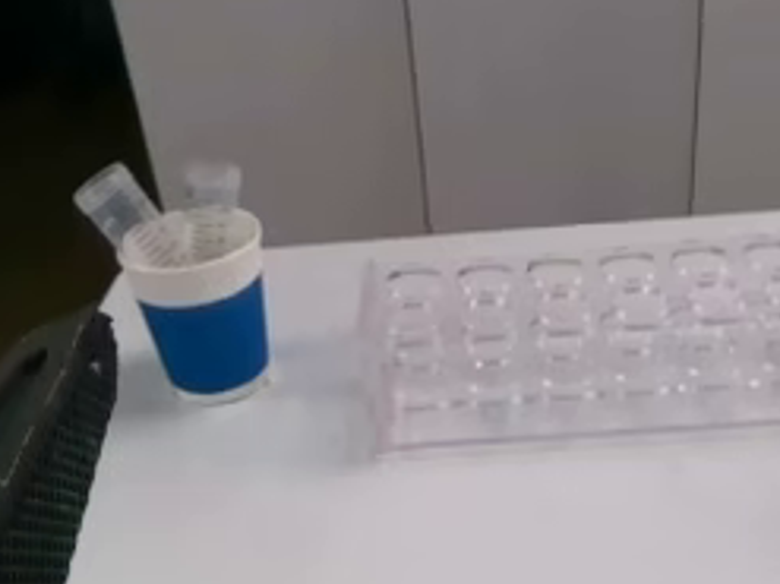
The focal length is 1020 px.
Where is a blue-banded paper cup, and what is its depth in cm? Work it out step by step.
Location: (197, 279)
Edges: (190, 218), (201, 401)
Apparent size = sqrt((201 - 190)^2 + (401 - 218)^2) = 183 px
Real size ≈ 10.2 cm
Distance = focal length * real size / apparent size = 1020 * 10.2 / 183 = 56.9 cm
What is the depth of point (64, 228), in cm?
269.3
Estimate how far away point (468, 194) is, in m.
1.544
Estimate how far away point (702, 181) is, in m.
1.501
